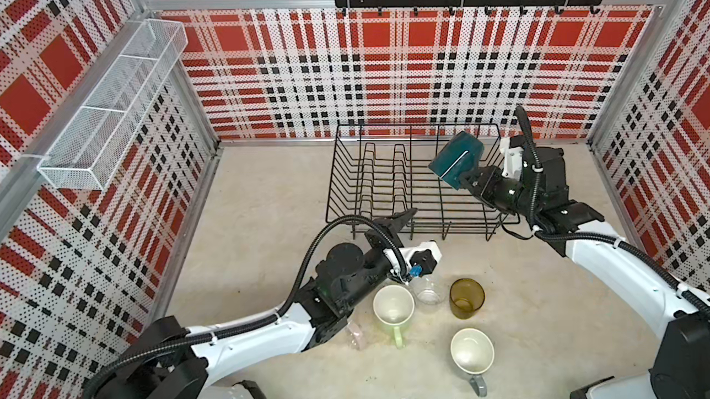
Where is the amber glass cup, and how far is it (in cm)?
(467, 296), 90.1 cm
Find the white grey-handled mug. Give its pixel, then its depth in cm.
(472, 351), 85.1 cm
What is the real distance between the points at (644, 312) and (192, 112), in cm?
113.5
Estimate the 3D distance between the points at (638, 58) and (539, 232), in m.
0.685
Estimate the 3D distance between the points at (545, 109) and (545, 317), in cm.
61.7
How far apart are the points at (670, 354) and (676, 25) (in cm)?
81.9
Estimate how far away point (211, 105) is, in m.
1.172
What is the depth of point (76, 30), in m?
0.741
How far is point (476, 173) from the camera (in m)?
0.800
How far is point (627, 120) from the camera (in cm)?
112.4
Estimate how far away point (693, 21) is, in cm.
88.1
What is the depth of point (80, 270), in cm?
74.5
